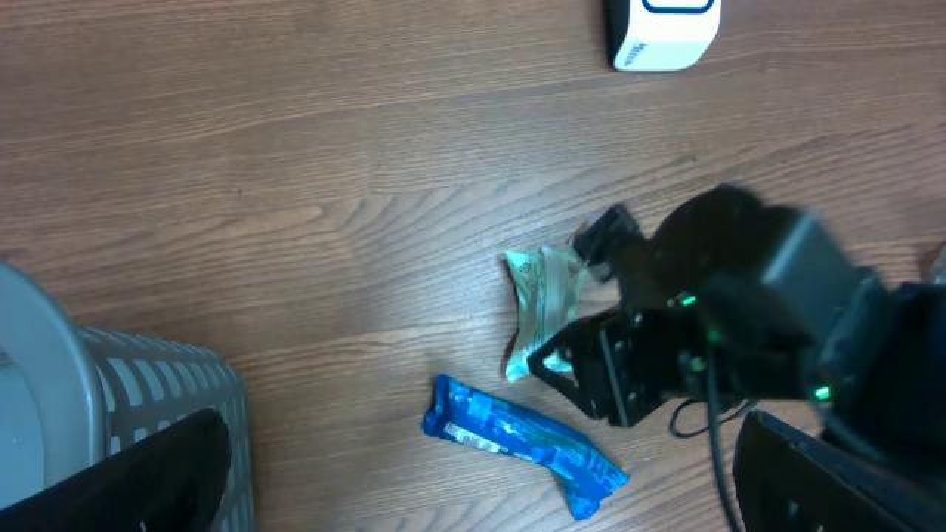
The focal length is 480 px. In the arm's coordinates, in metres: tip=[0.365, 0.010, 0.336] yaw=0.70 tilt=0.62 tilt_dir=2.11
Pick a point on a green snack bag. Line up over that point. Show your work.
Green snack bag: at (550, 272)
Spot straight below the gripper: (427, 361)
Gap right in the image ≈ 0.108 m
Gap up in the image ≈ 0.082 m
Image right, in the arm's axes = (cos(yaw), sin(yaw)) = (cos(0.70), sin(0.70)) = (0.765, 0.644)
Image up, in the arm's axes = (-sin(yaw), cos(yaw)) = (-0.644, 0.765)
Move = gap right × image right + gap up × image up = 0.108 × (0.765, 0.644) + 0.082 × (-0.644, 0.765) = (0.030, 0.132) m
Goal = tip + move = (0.365, 0.010) + (0.030, 0.132) = (0.395, 0.142) m
Length of the move = √(0.030² + 0.132²) = 0.135 m
Already lined up (within 0.02 m)? 0.135 ≥ 0.02, so no
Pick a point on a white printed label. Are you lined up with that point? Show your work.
White printed label: at (464, 436)
Spot straight below the gripper: (427, 361)
Gap right in the image ≈ 0.032 m
Gap up in the image ≈ -0.060 m
Image right, in the arm's axes = (cos(yaw), sin(yaw)) = (cos(0.70), sin(0.70)) = (0.765, 0.644)
Image up, in the arm's axes = (-sin(yaw), cos(yaw)) = (-0.644, 0.765)
Move = gap right × image right + gap up × image up = 0.032 × (0.765, 0.644) + (-0.060) × (-0.644, 0.765) = (0.063, -0.025) m
Goal = tip + move = (0.365, 0.010) + (0.063, -0.025) = (0.428, -0.015) m
Length of the move = √(0.063² + (-0.025)²) = 0.068 m
Lined up (within 0.02 m)? 0.068 ≥ 0.02, so no
